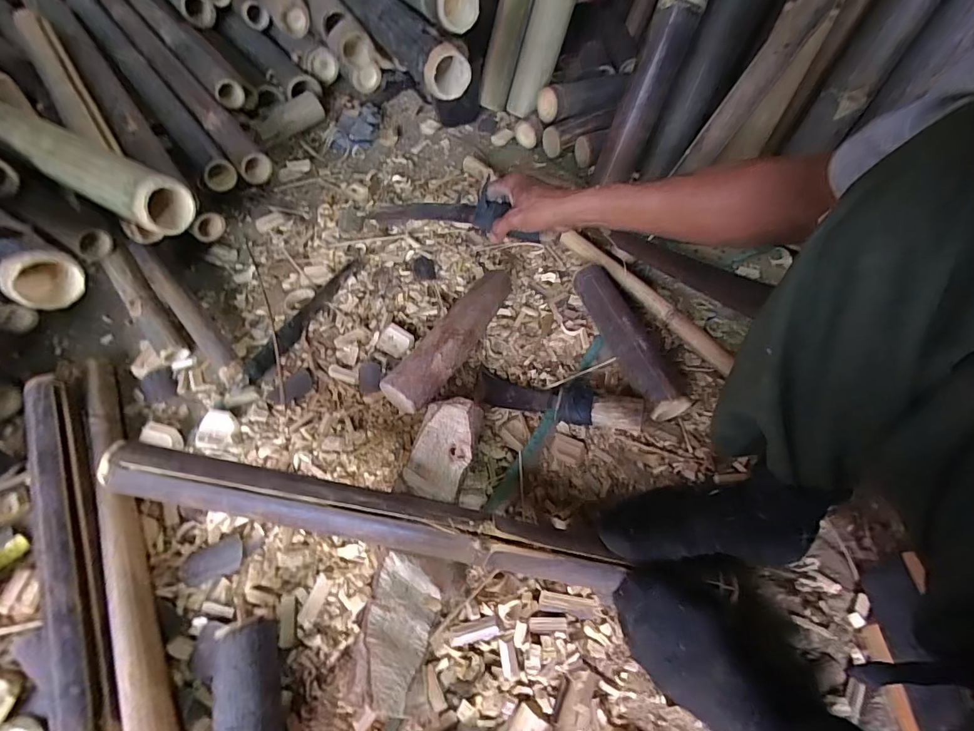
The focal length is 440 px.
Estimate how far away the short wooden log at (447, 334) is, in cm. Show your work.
Opposite edges: (510, 276), (389, 402)
Actual size ≈ 25.6 cm
Size in pixels = √((510 - 389)² + (402 - 276)²) = 175 px
Depth = focal length · actual size / size in pixels = 440 · 25.6 / 175 = 64.4 cm
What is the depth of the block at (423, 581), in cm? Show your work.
Opposite edges: (467, 398), (385, 719)
Actual size ≈ 38.3 cm
Size in pixels = √((467 - 385)² + (719 - 398)²) = 331 px
Depth = focal length · actual size / size in pixels = 440 · 38.3 / 331 = 50.9 cm
